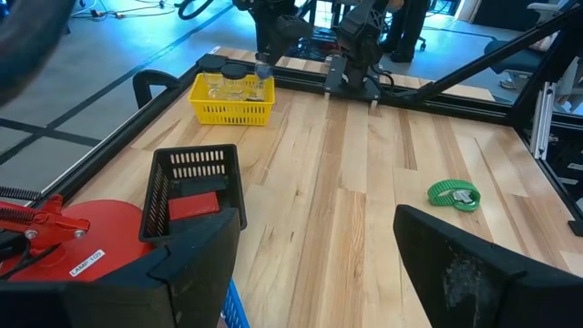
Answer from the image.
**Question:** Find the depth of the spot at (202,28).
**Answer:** 3.50 m or so.

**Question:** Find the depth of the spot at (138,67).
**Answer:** 2.63 m or so.

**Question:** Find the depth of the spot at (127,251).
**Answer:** 0.32 m or so.

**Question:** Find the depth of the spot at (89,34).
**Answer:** 3.12 m or so.

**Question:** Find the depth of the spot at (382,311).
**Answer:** 0.32 m or so.

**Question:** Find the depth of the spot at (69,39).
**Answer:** 2.98 m or so.

